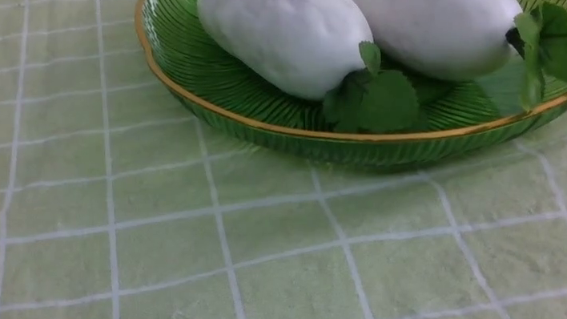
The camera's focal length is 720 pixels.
Camera-to-spot at pixel <405, 317> range? Use a full sentence.
=> From the look of it, the spot at pixel <405, 317> is 26.9 cm from the camera.
what depth is the spot at pixel <182, 186> at
Use a full sentence.
=> In camera coordinates, the spot at pixel <182, 186> has a depth of 33.2 cm.
What is the distance between the camera and the spot at pixel <68, 155>? Use a full sentence.
=> The spot at pixel <68, 155> is at a depth of 35.3 cm.
how far apart the spot at pixel <29, 276> and the spot at pixel <548, 13>
Use a full sentence.
=> The distance of the spot at pixel <29, 276> from the spot at pixel <548, 13> is about 25.2 cm.
How far apart, point to point, are the spot at pixel <182, 186> and the spot at pixel <496, 116>? Use a full sentence.
=> A string stretched from the spot at pixel <182, 186> to the spot at pixel <496, 116> would measure 15.5 cm.
